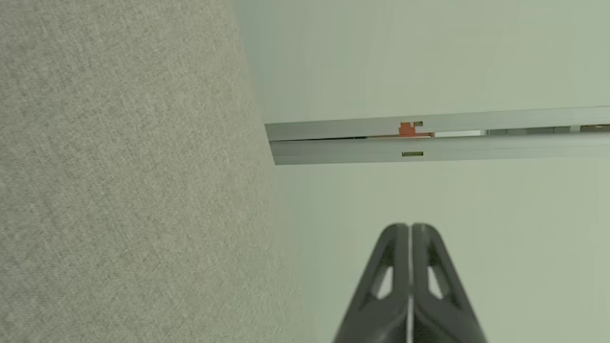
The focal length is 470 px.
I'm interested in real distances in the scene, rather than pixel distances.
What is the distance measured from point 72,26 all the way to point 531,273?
81.7 centimetres

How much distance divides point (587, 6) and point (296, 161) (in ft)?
1.605

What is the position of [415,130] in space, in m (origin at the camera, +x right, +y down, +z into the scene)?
(0.174, -0.065, 0.724)

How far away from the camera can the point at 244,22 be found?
2.316 feet

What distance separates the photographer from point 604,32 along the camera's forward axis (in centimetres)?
59.4

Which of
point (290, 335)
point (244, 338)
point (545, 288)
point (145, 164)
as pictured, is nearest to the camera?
point (145, 164)

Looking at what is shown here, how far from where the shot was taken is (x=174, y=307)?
0.873ft

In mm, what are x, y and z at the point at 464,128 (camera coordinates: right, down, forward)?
(249, -69, 703)

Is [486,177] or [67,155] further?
[486,177]

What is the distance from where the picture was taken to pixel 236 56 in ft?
1.281

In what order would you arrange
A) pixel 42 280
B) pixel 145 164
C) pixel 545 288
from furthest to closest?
1. pixel 545 288
2. pixel 145 164
3. pixel 42 280

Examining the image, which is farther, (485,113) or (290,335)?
(485,113)

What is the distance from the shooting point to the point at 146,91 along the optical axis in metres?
0.259

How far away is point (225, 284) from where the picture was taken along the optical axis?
325mm

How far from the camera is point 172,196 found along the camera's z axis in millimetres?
276

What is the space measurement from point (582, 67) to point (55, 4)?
0.649 meters

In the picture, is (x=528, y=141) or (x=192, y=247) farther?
(x=528, y=141)

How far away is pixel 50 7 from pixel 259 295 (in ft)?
0.825

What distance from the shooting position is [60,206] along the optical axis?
200 millimetres

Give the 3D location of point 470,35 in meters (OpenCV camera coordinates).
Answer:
(0.232, -0.192, 0.640)

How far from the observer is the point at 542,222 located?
74.7 cm

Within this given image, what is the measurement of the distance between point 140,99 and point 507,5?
1.759 ft

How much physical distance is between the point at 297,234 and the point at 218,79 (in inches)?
21.46
